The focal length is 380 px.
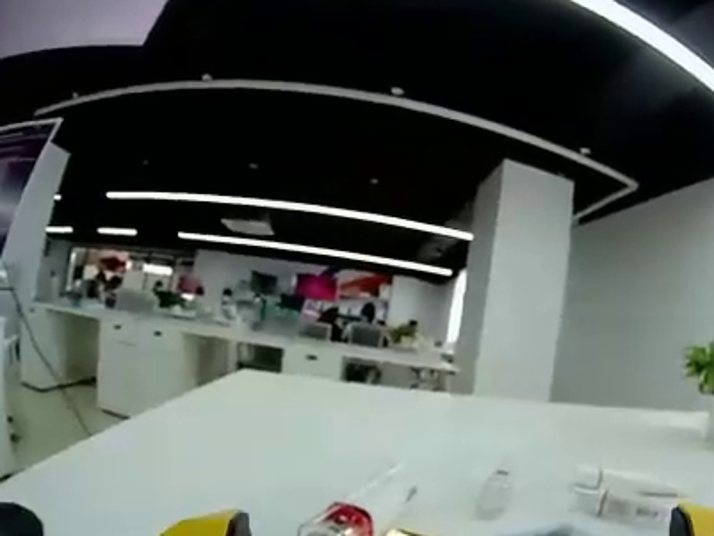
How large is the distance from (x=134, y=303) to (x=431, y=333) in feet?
13.396

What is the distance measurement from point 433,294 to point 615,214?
2.808m

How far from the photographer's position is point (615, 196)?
3.041 meters

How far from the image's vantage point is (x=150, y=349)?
2413 millimetres

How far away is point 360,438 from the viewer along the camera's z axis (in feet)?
1.839

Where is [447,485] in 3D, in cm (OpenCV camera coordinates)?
(10.1, 26.0, 39.0)

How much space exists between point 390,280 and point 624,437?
4.764 metres

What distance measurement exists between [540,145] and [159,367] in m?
3.366

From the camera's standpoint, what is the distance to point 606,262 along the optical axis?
3.253 m

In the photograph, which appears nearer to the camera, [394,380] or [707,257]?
[707,257]

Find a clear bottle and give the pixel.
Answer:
[349,526]

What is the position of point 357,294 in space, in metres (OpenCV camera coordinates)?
(0.000, 0.374, 5.339)

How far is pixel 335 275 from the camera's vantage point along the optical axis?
551.2cm

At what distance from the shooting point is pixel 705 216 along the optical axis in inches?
76.78

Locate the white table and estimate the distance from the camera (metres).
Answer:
[221, 446], 0.443 metres

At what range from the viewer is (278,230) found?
5.682 metres

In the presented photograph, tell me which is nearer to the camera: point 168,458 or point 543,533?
point 543,533

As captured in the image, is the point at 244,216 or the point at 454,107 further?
the point at 244,216

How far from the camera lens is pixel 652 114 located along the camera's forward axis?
1.931 meters
